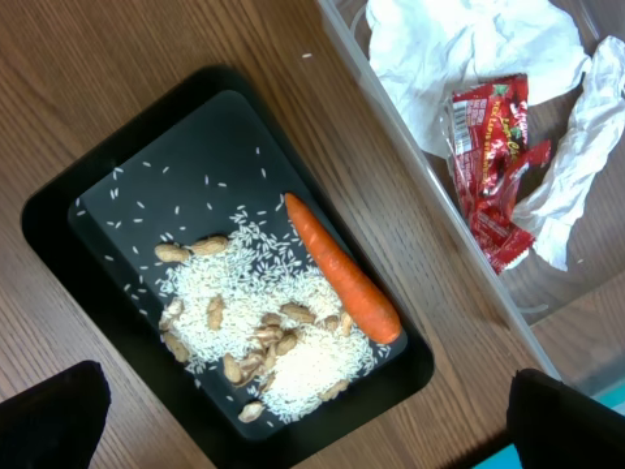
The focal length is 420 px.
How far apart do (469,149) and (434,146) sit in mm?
29

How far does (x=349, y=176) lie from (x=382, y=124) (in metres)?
0.045

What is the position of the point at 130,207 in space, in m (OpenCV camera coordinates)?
(-0.139, -0.020, 0.323)

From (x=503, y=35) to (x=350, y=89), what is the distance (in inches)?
4.27

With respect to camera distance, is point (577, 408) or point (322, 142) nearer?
point (577, 408)

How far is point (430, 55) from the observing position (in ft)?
0.966

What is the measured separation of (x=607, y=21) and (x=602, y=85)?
47 millimetres

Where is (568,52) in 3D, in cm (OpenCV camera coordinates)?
(17.7, -12.6, 29.2)

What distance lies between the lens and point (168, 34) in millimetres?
297

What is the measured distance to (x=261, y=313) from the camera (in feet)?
1.103

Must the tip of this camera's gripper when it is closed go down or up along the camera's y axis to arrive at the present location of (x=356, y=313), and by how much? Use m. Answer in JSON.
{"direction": "down", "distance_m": 0.025}

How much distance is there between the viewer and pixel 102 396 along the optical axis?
0.094 metres

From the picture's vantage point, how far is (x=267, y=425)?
1.186 feet

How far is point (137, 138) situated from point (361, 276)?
193 millimetres

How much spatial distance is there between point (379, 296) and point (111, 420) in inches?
9.96

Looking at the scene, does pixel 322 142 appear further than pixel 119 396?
No

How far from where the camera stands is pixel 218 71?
11.65 inches

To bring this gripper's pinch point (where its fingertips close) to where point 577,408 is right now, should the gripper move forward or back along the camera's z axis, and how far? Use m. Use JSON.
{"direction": "back", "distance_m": 0.021}

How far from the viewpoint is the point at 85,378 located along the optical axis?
0.283 ft

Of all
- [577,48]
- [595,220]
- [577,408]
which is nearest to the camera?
[577,408]

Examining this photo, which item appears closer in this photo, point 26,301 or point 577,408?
point 577,408

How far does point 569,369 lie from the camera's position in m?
0.356

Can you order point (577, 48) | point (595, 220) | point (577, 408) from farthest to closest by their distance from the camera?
point (595, 220), point (577, 48), point (577, 408)

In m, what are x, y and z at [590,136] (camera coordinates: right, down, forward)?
(0.195, -0.069, 0.296)

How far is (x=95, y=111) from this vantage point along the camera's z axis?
12.09 inches

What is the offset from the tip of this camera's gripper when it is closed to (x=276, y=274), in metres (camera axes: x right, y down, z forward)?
(-0.027, -0.003, 0.237)

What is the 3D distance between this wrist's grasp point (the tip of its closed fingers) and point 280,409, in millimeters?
287
